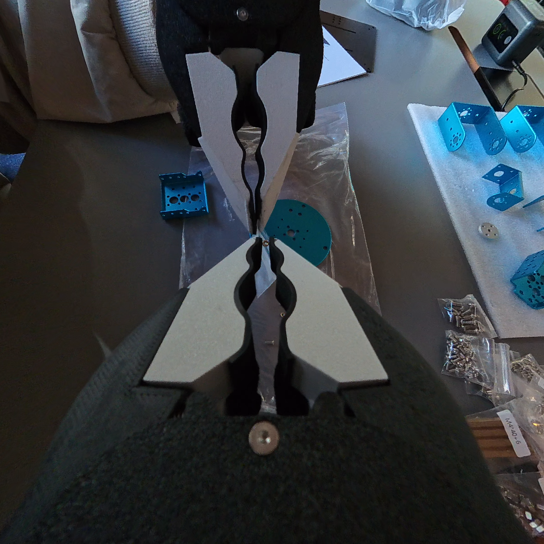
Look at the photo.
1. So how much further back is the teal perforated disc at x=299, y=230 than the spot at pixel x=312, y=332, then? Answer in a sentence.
In this image, the teal perforated disc at x=299, y=230 is behind the spot at pixel x=312, y=332 by roughly 6.5 inches.
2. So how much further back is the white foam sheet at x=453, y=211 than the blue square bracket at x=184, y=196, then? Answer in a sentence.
In this image, the white foam sheet at x=453, y=211 is behind the blue square bracket at x=184, y=196 by roughly 1.5 inches.
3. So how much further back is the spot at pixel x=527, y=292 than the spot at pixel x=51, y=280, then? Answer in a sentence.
In this image, the spot at pixel x=527, y=292 is behind the spot at pixel x=51, y=280 by roughly 2.1 inches.
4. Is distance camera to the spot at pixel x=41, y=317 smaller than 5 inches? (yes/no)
No.
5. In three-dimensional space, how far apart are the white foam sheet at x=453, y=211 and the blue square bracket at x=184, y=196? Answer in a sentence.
The segment joining the white foam sheet at x=453, y=211 and the blue square bracket at x=184, y=196 has a length of 11.4 inches.
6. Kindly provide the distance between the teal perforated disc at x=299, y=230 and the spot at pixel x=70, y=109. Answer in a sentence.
The Euclidean distance from the teal perforated disc at x=299, y=230 to the spot at pixel x=70, y=109 measures 10.3 inches.
